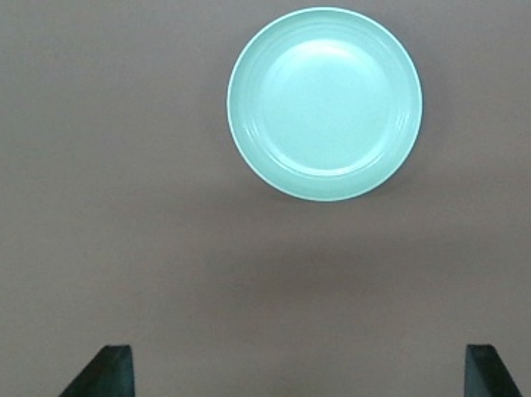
What's the approach distance from the fingertips to the plate at (324, 102)? -> 0.433 meters
